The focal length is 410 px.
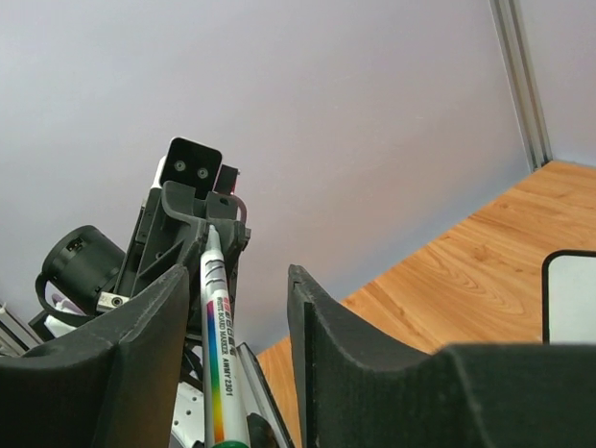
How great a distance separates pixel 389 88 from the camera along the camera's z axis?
75.3 centimetres

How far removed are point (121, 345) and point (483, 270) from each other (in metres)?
0.728

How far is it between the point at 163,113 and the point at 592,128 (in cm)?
74.3

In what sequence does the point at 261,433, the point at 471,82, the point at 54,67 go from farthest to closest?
the point at 471,82 > the point at 54,67 > the point at 261,433

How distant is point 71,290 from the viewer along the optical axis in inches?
11.50

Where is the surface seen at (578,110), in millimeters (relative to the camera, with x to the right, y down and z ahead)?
(495, -202, 782)

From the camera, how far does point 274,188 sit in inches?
28.99

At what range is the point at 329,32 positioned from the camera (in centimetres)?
68.4

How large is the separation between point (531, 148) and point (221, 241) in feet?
2.938

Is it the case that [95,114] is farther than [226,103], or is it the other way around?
[226,103]

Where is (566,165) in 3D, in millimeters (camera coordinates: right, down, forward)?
(512, -112, 843)

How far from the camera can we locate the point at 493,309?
64.3 cm

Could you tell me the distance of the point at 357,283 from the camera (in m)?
0.861

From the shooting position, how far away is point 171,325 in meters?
0.105

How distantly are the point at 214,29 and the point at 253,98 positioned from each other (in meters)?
0.120

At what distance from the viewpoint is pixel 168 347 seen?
0.102m

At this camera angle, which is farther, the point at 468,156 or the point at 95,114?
the point at 468,156

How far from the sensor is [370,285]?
807mm

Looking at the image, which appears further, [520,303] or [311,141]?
[311,141]

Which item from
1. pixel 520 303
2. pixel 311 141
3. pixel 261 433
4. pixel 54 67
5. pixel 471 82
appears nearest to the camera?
pixel 261 433

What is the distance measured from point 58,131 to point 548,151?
0.921 metres

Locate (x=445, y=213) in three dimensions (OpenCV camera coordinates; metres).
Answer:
(0.301, -0.021, 0.884)

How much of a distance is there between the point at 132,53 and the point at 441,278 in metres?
0.623
